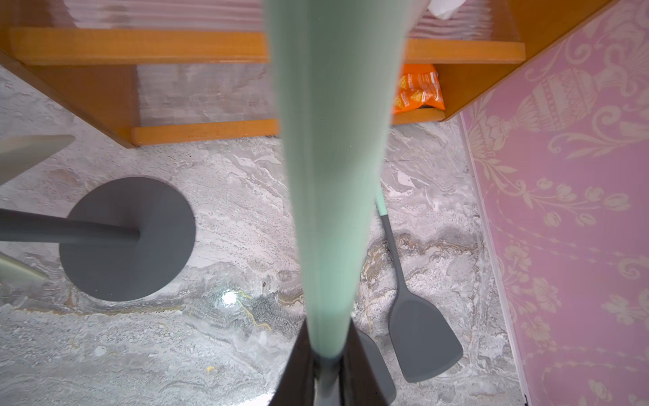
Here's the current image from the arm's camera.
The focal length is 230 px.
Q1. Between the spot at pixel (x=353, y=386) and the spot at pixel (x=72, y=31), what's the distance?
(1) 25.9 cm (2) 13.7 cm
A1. 1

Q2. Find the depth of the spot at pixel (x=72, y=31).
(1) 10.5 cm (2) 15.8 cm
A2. 2

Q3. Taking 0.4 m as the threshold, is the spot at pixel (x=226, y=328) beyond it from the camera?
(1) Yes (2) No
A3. 2

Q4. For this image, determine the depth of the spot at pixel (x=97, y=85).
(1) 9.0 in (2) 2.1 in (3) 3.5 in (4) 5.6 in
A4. 1

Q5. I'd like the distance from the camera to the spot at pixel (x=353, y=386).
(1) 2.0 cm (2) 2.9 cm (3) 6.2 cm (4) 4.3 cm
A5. 3

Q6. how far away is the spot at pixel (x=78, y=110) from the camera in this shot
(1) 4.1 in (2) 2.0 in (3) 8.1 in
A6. 3

